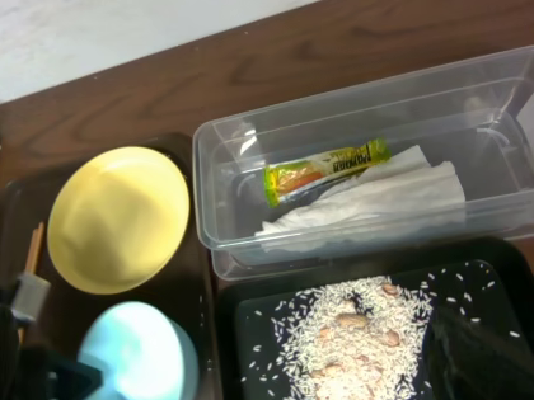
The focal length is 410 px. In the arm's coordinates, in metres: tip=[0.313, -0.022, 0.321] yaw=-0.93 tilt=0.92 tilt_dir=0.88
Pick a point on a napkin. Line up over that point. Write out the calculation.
Napkin: pixel (370, 200)
Spot straight below the gripper: (324, 381)
Error right in the picture ≈ 0.063 m
Error up in the picture ≈ 0.163 m
Picture right, in the arm's axes = (cos(yaw), sin(yaw)) = (cos(-0.93), sin(-0.93)) = (0.598, -0.802)
Picture up, in the arm's axes = (-sin(yaw), cos(yaw)) = (0.802, 0.598)
Move = error right * picture right + error up * picture up = 0.063 * (0.598, -0.802) + 0.163 * (0.802, 0.598) = (0.168, 0.047) m
Target = tip + move = (0.313, -0.022) + (0.168, 0.047) = (0.481, 0.025) m
Length of the move = sqrt(0.168^2 + 0.047^2) = 0.174 m
Lined up to begin with (within 0.02 m)? 0.174 >= 0.02, so no
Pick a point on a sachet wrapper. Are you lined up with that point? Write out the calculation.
Sachet wrapper: pixel (328, 166)
Spot straight below the gripper: (324, 381)
Error right in the picture ≈ 0.028 m
Error up in the picture ≈ 0.203 m
Picture right, in the arm's axes = (cos(yaw), sin(yaw)) = (cos(-0.93), sin(-0.93)) = (0.598, -0.802)
Picture up, in the arm's axes = (-sin(yaw), cos(yaw)) = (0.802, 0.598)
Move = error right * picture right + error up * picture up = 0.028 * (0.598, -0.802) + 0.203 * (0.802, 0.598) = (0.180, 0.099) m
Target = tip + move = (0.313, -0.022) + (0.180, 0.099) = (0.493, 0.077) m
Length of the move = sqrt(0.180^2 + 0.099^2) = 0.205 m
Lined up (within 0.02 m)? 0.205 >= 0.02, so no
